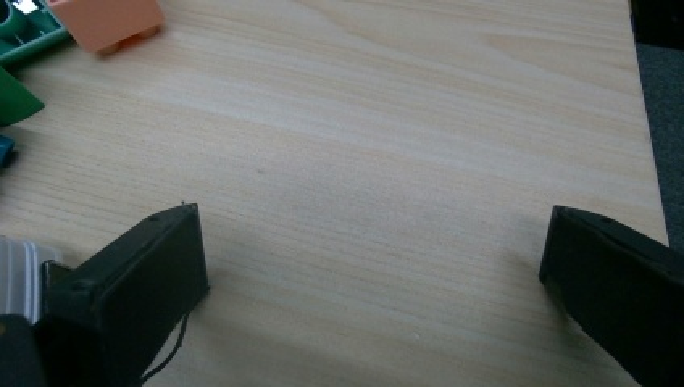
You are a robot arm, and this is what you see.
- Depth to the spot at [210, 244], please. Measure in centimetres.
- I'd estimate 10.3 centimetres.
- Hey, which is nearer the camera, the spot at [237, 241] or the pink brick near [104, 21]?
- The spot at [237, 241], I think.
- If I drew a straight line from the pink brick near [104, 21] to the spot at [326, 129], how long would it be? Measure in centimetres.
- Approximately 9.0 centimetres.
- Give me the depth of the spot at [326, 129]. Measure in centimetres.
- Somewhere near 12.1 centimetres.
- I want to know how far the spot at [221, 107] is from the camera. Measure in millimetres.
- Roughly 126 millimetres.
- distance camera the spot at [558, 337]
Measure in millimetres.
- The camera is 91 millimetres from the spot at [558, 337].
